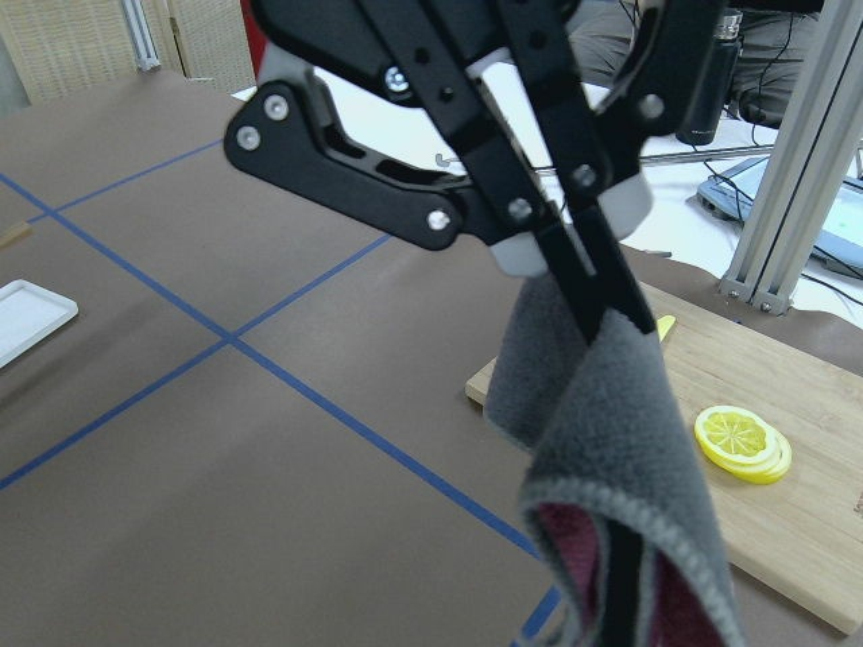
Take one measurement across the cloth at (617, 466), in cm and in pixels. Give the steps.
Actual size ~ 4.2 cm
Edge pixels: (520, 492), (693, 447)
Apparent size = sqrt((693 - 520)**2 + (492 - 447)**2) = 179 px
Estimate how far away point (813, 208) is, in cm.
57.4
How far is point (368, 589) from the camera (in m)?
0.441
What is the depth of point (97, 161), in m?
0.954
